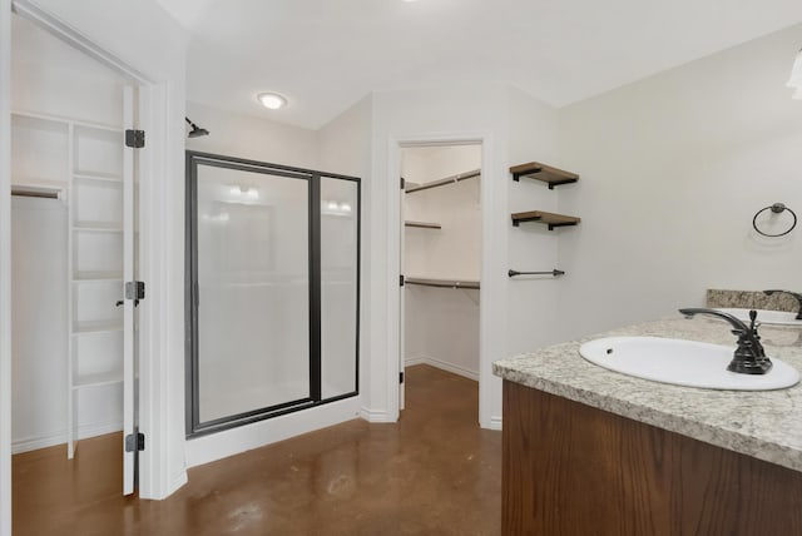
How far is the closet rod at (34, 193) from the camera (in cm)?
204.9
